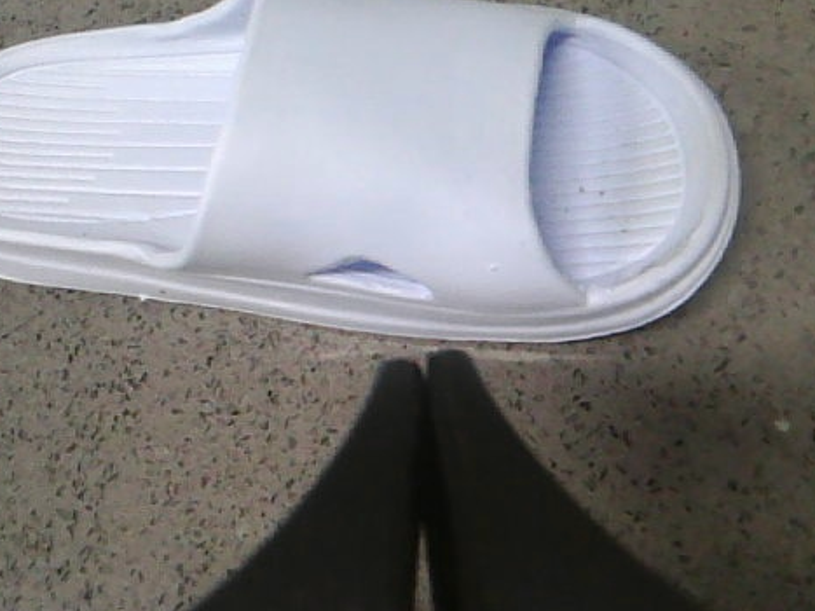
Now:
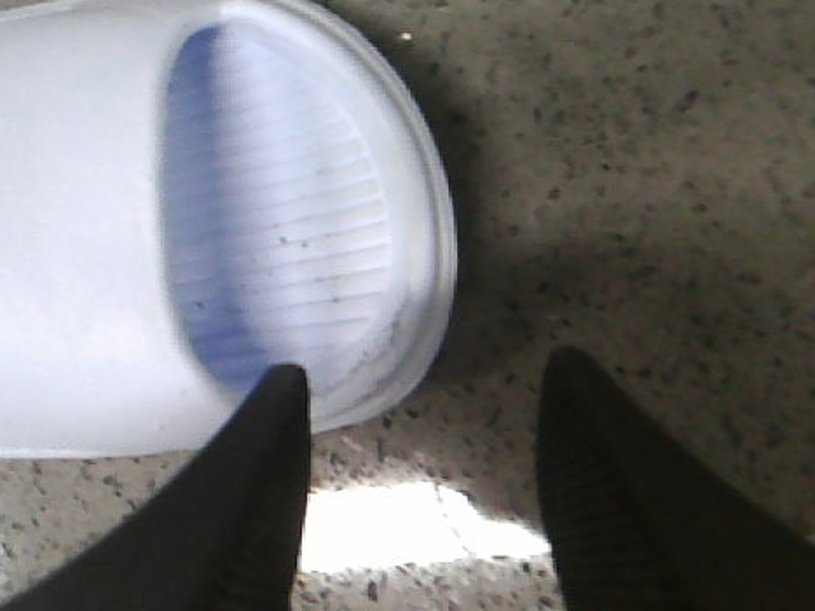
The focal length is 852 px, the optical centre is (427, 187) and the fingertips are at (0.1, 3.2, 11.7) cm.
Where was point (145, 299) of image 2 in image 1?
[510, 175]
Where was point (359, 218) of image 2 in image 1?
[655, 177]
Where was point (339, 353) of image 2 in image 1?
[621, 268]
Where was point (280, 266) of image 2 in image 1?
[576, 207]
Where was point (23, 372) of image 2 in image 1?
[418, 200]
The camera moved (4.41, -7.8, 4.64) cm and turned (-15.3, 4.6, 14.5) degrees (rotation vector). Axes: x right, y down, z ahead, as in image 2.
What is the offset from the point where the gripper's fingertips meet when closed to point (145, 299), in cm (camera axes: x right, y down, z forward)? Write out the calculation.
Same point in image 1: (510, 175)
Lens distortion: small
Without the rotation = (510, 175) rotated by (15.3, -4.6, -14.5) degrees = (408, -69)
Parallax in y = -69 - 299 = -368 px
Pixels from centre = -69 - 187 = -256 px
Depth = (focal length * move down - pixels from centre * move ahead) / parallax = (852 * (-7.8) - (-256) * 4.64) / (-368) = (-6645.6 - (-1187.84)) / (-368) = -5457.76 / (-368) = 14.8 cm
Right of the camera = (x - centre x) * depth / focal length = (145 - 427) * 14.8 / 852 = -4.9 cm
Down from the camera = (y - centre y) * depth / focal length = (299 - 187) * 14.8 / 852 = 1.9 cm
Offset = (right, down, depth) - fingertips = (-4.9, 1.9, 14.8) - (0.1, 3.2, 11.7) = (-5.0, -1.3, 3.1) cm
Would closing now pinch that exact spot? no
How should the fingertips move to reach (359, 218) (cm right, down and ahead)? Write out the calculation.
Same point in image 1: (655, 177)
Lens distortion: small
Without the rotation = (655, 177) rotated by (15.3, -4.6, -14.5) degrees = (553, -103)
Parallax in y = -103 - 218 = -321 px
Pixels from centre = -103 - 187 = -290 px
Depth = (focal length * move down - pixels from centre * move ahead) / parallax = (852 * (-7.8) - (-290) * 4.64) / (-321) = (-6645.6 - (-1345.6)) / (-321) = -5300 / (-321) = 16.5 cm
Right of the camera = (x - centre x) * depth / focal length = (359 - 427) * 16.5 / 852 = -1.3 cm
Down from the camera = (y - centre y) * depth / focal length = (218 - 187) * 16.5 / 852 = 0.6 cm
Offset = (right, down, depth) - fingertips = (-1.3, 0.6, 16.5) - (0.1, 3.2, 11.7) = (-1.4, -2.6, 4.8) cm
Would closing now pinch that exact spot? no
